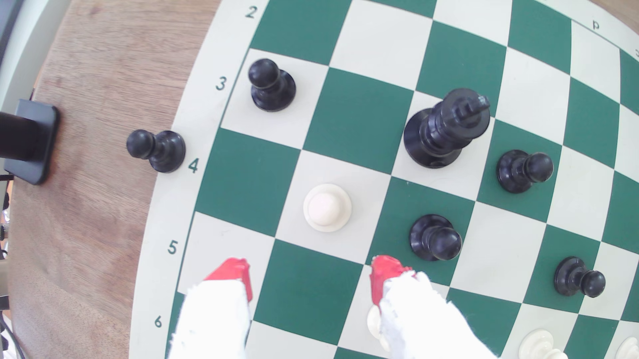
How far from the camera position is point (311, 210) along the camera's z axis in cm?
15.5

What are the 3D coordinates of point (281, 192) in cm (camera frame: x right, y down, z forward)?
(-2.1, 0.2, 16.3)

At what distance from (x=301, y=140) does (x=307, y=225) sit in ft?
0.11

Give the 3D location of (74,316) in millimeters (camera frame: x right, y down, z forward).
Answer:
(-141, 70, 165)

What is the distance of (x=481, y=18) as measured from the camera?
16.4 cm

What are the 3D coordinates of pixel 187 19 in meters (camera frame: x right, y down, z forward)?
(-0.071, -0.081, 0.170)

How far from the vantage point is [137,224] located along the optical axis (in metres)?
0.17

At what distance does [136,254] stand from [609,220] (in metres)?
0.23

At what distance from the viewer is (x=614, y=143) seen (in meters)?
0.16

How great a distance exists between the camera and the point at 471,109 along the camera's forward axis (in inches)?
4.04

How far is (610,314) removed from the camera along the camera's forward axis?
0.509 ft

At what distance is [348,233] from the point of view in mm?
161

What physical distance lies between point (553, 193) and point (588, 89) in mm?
59

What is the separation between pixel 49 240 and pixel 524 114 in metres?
0.25

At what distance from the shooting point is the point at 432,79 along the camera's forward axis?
6.43 inches

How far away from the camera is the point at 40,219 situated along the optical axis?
168 millimetres

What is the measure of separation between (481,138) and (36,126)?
0.23 metres

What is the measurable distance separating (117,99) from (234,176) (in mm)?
75
